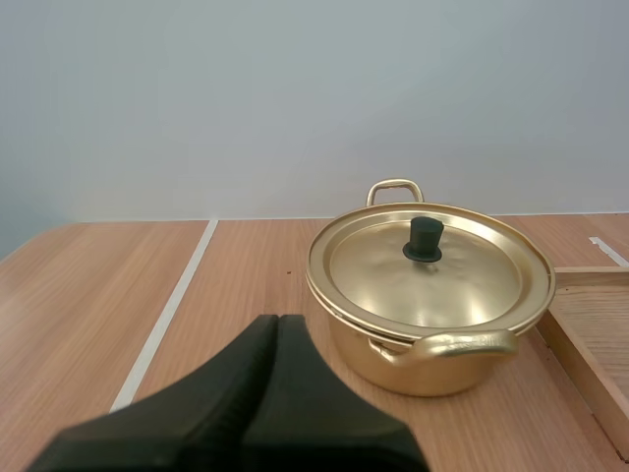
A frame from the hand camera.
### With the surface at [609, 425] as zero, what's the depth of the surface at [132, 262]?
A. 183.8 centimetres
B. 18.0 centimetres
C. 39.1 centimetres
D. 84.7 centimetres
B. 18.0 centimetres

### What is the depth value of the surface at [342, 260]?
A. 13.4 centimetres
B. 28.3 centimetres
B. 28.3 centimetres

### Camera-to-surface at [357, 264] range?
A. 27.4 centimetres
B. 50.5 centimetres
A. 27.4 centimetres

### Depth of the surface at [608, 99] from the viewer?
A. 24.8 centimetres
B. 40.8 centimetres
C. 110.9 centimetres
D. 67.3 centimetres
B. 40.8 centimetres

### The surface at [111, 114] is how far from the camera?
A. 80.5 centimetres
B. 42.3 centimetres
B. 42.3 centimetres

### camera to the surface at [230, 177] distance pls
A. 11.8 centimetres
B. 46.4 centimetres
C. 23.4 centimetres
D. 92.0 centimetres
B. 46.4 centimetres

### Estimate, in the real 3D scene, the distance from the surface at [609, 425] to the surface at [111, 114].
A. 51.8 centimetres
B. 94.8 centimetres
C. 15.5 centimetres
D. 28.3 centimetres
A. 51.8 centimetres

